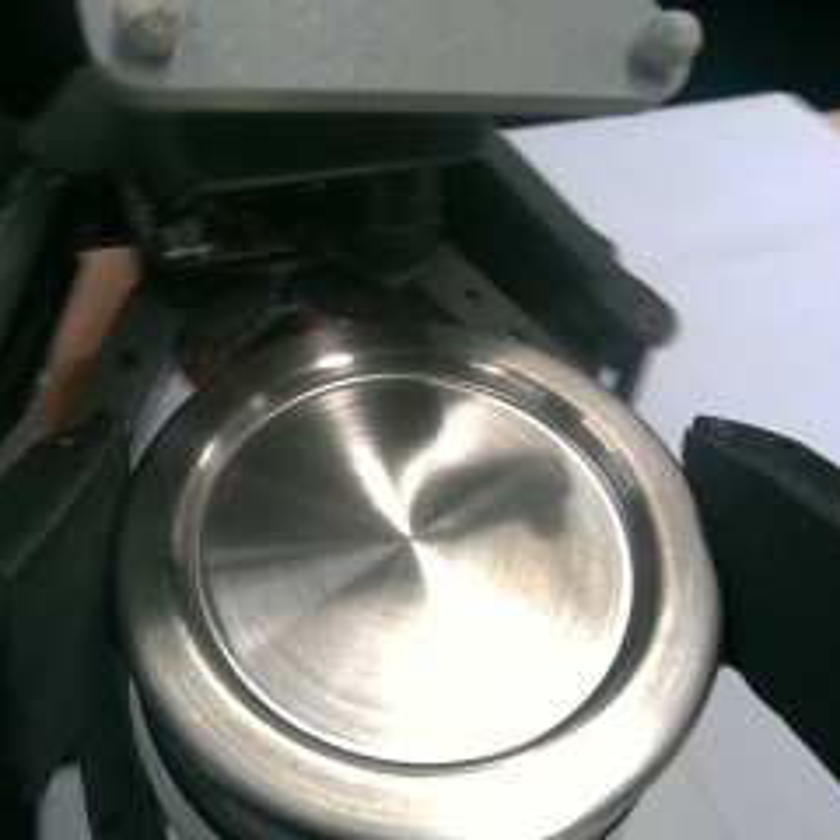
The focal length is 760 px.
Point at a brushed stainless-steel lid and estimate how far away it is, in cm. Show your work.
Position in the image: (418, 621)
Opposite edges: (120, 581), (712, 581)
Size in the image = 712 - 120 = 592 px
True size ≈ 6.0 cm
Depth = focal length × true size / size in the image = 760 × 6.0 / 592 = 7.7 cm
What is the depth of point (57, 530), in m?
0.07
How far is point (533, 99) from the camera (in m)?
0.07
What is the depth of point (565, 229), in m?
0.13
